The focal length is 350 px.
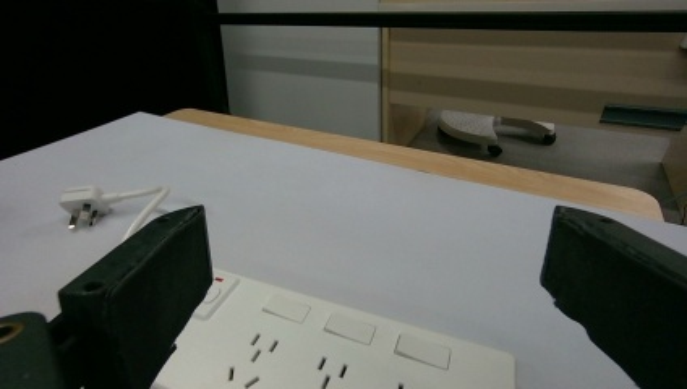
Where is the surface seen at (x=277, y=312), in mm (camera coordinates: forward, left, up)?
(224, 41, -74)

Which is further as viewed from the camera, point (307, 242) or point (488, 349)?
point (307, 242)

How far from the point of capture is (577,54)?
108.5cm

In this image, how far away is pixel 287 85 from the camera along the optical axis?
5.345 ft

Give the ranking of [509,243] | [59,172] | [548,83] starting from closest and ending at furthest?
[509,243]
[59,172]
[548,83]

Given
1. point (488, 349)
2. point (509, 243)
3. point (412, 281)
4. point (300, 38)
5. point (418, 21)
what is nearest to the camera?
point (488, 349)

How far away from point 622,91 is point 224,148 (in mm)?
1211

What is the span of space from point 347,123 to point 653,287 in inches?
61.93

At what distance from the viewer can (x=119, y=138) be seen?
1.831ft

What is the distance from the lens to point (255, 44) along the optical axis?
1595 mm

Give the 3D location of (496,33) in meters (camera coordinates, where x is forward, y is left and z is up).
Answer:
(1.169, -0.517, 0.543)

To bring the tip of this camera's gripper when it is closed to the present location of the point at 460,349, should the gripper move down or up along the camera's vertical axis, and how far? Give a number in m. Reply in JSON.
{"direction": "down", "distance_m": 0.078}

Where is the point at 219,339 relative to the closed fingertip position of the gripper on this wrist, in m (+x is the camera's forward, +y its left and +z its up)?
(0.097, 0.082, -0.078)

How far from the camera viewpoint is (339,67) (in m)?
1.483

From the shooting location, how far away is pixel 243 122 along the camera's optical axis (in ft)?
2.109

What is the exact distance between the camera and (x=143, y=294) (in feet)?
0.217

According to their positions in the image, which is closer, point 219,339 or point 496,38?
point 219,339

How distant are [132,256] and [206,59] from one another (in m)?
1.591

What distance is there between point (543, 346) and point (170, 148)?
0.507 m

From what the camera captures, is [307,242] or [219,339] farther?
[307,242]

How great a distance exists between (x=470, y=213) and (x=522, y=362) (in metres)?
0.155

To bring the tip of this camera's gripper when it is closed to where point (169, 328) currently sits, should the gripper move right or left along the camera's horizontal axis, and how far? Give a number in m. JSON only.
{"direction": "left", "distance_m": 0.046}

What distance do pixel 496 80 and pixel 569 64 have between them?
0.724 feet

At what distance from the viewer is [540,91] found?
3.917 feet

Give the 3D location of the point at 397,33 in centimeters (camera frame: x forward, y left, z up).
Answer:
(133.3, -21.2, 61.8)

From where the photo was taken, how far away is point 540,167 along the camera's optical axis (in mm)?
1556

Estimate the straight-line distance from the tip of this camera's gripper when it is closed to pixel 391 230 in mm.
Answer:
218
